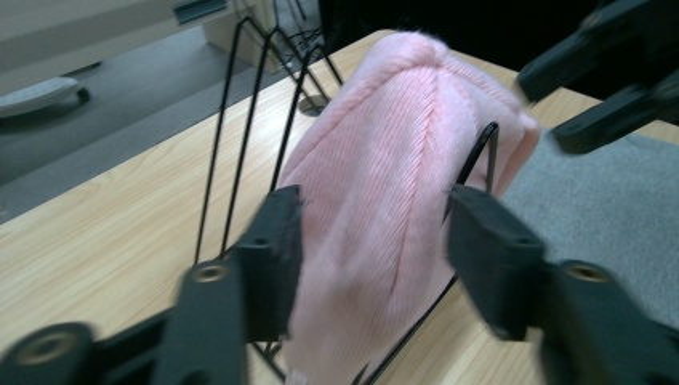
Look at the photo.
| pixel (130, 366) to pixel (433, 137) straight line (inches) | 4.2 |
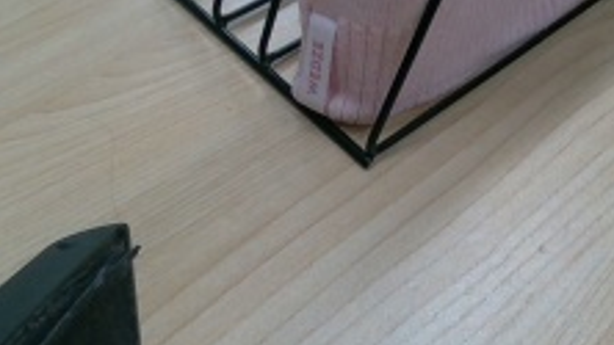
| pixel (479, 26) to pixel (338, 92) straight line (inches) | 2.2 |
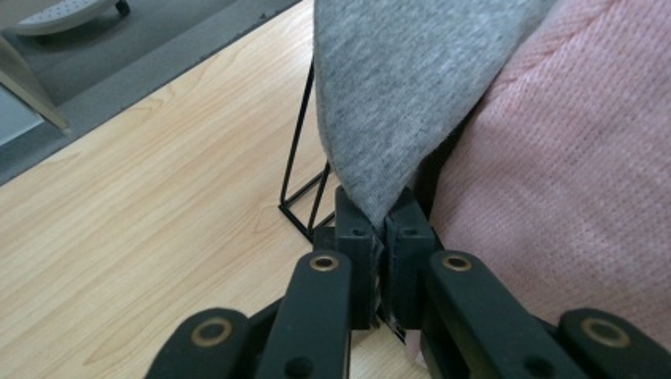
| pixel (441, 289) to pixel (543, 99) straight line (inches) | 2.1 |
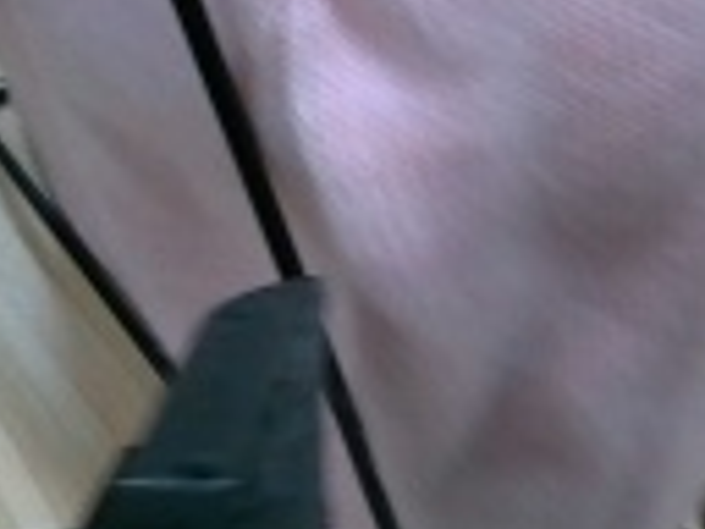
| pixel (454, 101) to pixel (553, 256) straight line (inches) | 0.9 |
